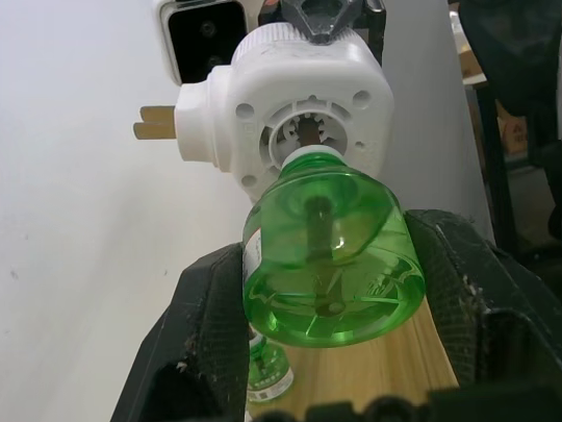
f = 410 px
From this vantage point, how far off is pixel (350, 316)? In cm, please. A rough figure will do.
10 centimeters
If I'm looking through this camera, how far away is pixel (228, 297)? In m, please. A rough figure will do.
0.09 meters
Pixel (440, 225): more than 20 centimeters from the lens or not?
nope
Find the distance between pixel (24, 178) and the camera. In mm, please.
295 millimeters
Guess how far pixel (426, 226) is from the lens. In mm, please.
90 millimeters
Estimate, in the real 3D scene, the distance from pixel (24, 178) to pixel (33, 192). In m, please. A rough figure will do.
0.01 meters
